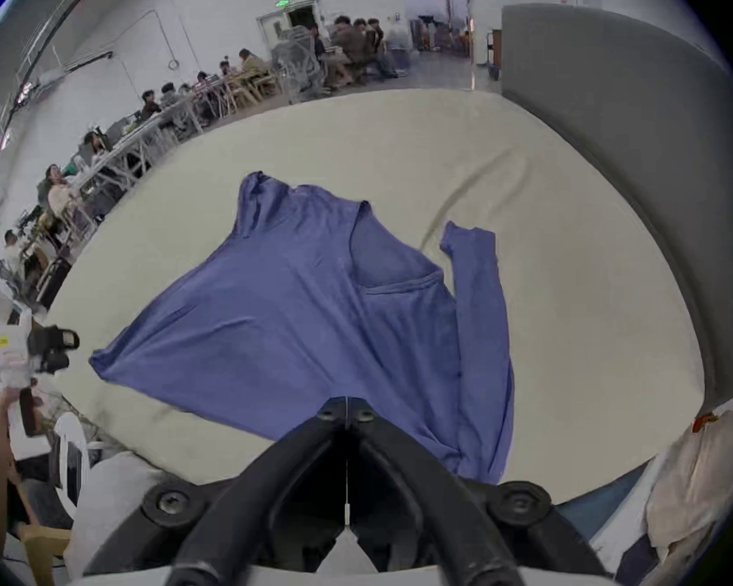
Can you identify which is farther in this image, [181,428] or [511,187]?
[511,187]

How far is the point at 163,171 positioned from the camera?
0.848 metres

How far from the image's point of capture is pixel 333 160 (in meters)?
0.552

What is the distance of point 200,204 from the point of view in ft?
1.773

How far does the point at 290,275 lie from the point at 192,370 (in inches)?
7.80

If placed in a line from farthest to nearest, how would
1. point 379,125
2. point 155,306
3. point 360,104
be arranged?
point 360,104, point 379,125, point 155,306

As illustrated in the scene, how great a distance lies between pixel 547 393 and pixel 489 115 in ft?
2.964

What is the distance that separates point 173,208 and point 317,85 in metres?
3.399

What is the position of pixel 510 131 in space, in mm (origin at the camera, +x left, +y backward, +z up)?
(-462, -599, 500)

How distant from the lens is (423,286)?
317 mm

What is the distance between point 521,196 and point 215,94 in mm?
5523

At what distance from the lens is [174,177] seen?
738 mm

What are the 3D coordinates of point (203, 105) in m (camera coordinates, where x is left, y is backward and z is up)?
(3.072, -3.220, 3.675)

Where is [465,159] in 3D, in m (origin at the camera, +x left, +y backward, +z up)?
(-0.234, -0.501, 0.306)

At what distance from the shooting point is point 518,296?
303 mm

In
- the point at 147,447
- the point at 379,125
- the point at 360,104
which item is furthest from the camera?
the point at 360,104

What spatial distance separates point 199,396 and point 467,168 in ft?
2.094

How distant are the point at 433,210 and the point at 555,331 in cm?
27.0

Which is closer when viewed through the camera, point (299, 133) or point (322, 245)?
point (322, 245)

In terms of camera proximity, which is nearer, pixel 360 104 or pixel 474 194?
pixel 474 194

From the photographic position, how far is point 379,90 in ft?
9.435

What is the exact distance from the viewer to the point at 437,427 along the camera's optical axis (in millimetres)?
230

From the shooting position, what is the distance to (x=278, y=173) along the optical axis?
0.553m
